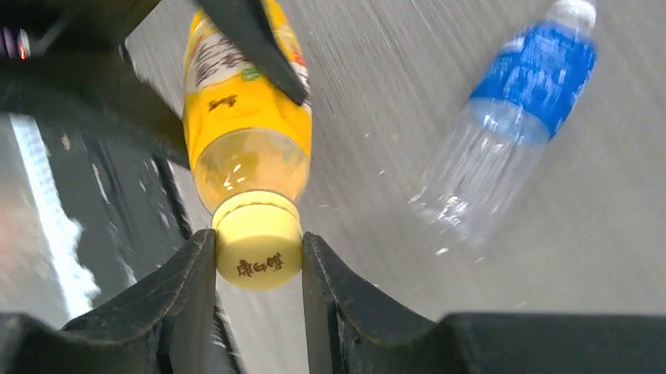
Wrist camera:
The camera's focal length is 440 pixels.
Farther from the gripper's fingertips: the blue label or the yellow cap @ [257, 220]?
the blue label
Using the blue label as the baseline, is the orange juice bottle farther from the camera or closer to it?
closer
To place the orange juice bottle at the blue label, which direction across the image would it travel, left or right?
right
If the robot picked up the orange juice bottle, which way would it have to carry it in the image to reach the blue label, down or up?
up
